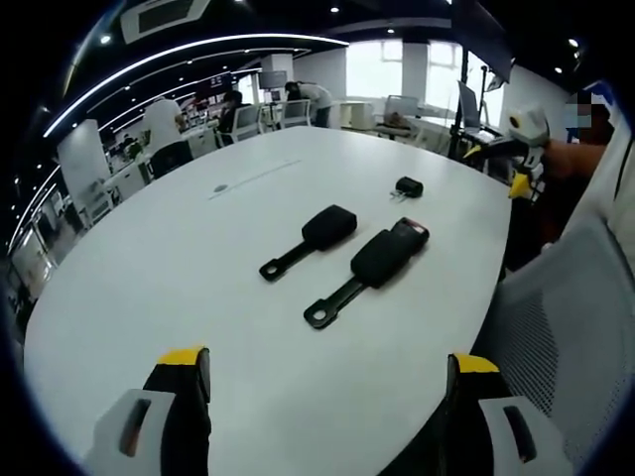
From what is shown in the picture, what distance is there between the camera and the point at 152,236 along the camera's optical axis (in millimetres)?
346

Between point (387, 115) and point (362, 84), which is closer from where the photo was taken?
point (387, 115)

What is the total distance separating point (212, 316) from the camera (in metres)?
0.222

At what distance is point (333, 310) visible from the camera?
0.227 meters

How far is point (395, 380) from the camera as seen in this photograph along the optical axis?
0.169 meters

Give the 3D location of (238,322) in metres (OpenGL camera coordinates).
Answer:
(-0.102, -0.080, -0.219)

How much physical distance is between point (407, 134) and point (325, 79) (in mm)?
3320

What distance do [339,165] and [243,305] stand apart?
17.77 inches

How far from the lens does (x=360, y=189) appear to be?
0.429 meters

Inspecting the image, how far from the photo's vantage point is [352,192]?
16.50 inches

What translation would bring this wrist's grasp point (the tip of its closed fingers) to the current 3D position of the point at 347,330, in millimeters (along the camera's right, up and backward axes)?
(19, -24, -97)

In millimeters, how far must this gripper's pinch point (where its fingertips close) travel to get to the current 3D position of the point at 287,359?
97

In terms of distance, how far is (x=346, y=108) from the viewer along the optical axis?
129.78 inches

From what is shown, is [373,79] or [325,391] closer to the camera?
[325,391]

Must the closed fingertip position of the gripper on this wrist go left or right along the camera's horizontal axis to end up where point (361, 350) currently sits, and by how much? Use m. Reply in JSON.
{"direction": "right", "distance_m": 0.032}

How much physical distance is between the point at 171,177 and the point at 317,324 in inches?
32.67

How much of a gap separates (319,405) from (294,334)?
0.080 m

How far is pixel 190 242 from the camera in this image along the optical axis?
326mm

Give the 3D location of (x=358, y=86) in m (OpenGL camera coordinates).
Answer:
(0.711, 3.726, -3.585)

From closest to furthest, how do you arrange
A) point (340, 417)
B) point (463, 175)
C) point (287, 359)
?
point (340, 417), point (287, 359), point (463, 175)

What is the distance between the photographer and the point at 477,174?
55.8 cm

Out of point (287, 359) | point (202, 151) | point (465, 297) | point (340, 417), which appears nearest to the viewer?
point (340, 417)

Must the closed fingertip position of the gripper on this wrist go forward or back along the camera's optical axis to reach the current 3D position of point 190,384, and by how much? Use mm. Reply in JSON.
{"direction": "back", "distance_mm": 57}

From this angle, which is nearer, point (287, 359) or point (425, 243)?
point (287, 359)

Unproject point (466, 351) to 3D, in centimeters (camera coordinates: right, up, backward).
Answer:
(15.7, -11.0, -17.9)

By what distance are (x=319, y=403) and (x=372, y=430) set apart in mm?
56

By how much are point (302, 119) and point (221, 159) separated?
1.826 m
